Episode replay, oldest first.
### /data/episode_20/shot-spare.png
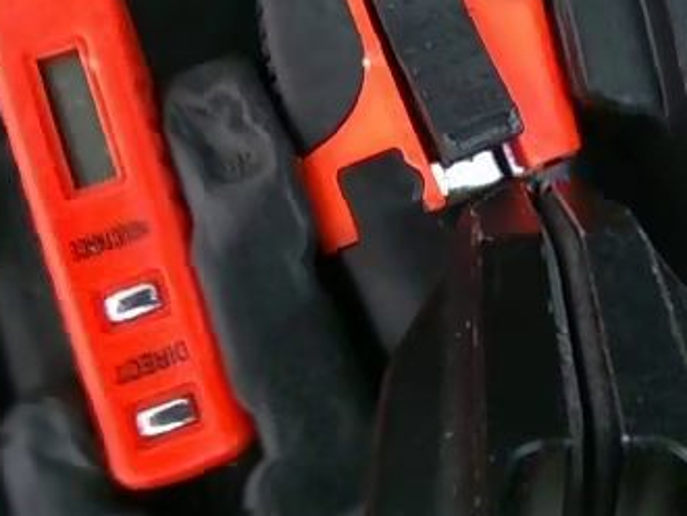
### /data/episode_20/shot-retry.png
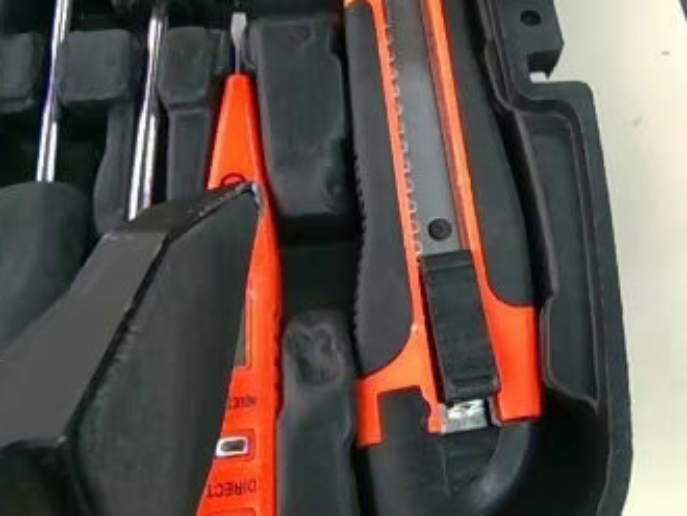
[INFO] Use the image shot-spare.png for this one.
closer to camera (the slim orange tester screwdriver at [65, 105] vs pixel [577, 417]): pixel [577, 417]
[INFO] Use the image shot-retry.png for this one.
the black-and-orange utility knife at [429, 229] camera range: 16.9 cm
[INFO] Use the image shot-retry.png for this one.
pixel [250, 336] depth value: 17.0 cm
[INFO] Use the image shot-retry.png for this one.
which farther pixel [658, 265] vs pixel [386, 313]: pixel [658, 265]
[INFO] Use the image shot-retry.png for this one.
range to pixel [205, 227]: 8.8 cm
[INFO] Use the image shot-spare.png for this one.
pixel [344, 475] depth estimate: 10.1 cm
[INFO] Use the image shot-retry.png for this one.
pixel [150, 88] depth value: 19.4 cm
